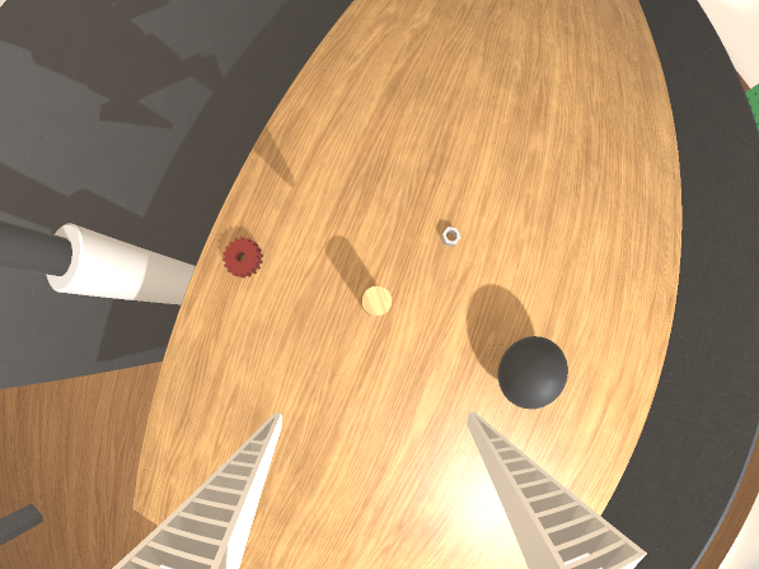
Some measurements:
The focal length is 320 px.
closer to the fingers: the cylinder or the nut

cylinder

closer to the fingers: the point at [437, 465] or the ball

ball

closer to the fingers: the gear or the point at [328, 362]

point at [328, 362]

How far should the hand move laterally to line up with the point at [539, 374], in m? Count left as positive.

-0.138

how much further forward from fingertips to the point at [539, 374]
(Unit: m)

0.081

